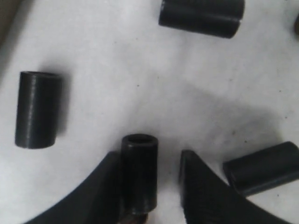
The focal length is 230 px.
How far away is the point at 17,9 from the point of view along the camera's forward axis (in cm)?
10.9

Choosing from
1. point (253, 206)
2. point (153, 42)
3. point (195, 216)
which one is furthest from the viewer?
point (153, 42)

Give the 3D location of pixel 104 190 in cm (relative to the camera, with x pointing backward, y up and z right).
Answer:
(-8.1, -3.1, -1.6)

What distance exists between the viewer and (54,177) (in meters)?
0.126

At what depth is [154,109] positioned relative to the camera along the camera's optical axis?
0.118 m

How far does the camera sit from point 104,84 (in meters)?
0.116

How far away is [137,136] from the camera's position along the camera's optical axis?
0.116 metres

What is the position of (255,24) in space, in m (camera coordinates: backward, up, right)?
(-0.110, 0.037, 0.049)

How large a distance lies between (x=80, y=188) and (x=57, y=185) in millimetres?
55

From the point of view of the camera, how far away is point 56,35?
11.2 cm

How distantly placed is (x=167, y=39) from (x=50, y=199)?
106mm

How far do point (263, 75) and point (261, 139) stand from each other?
0.109ft

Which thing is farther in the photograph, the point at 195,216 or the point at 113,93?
the point at 113,93

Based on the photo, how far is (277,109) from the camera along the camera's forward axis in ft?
0.384

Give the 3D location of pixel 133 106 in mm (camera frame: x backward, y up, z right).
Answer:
(-118, -2, -8)

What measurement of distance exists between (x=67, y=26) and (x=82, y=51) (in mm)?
14

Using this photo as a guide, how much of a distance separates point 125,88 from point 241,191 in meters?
0.073

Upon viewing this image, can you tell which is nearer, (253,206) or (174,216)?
(253,206)

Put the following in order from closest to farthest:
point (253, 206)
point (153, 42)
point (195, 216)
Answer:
point (253, 206)
point (195, 216)
point (153, 42)

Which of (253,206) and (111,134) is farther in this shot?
(111,134)

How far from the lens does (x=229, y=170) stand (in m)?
0.111

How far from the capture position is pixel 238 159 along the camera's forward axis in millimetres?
116

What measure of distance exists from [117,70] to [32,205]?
0.089m
